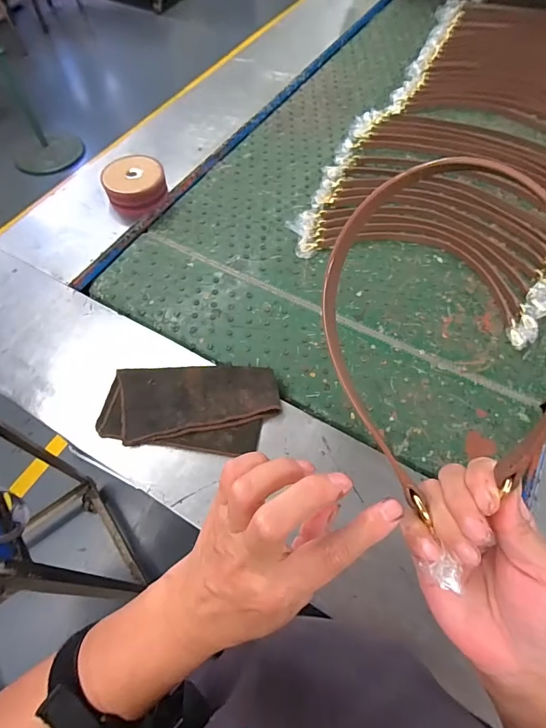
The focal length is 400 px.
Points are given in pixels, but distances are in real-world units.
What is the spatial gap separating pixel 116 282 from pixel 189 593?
2.063 ft

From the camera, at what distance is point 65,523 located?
127.3 cm

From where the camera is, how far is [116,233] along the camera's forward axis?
2.556 ft

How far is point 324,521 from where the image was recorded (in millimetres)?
248

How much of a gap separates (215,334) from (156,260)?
213mm

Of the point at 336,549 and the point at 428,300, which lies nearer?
the point at 336,549

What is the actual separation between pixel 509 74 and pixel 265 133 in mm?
719

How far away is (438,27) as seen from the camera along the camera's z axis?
1.195 meters

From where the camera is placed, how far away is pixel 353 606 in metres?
0.469

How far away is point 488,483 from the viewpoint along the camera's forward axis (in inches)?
8.75

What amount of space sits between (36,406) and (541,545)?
2.121ft

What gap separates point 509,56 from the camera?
3.710 feet

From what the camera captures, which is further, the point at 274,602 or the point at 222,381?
the point at 222,381

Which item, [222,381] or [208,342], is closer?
[222,381]

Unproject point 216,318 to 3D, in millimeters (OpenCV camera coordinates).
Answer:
(-99, -81, 701)

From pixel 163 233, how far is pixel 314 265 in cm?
31.0

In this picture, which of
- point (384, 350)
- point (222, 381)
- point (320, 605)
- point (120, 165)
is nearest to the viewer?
point (320, 605)

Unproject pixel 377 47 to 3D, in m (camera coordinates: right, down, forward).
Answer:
(0.306, -0.932, 1.176)

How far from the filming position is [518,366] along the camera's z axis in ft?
2.122

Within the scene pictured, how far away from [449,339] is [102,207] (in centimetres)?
72.9

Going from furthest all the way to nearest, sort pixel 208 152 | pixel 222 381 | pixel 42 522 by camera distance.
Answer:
pixel 42 522 > pixel 208 152 > pixel 222 381

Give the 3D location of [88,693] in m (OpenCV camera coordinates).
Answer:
(-0.113, 0.203, 0.245)

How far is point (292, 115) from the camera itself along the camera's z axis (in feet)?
3.318
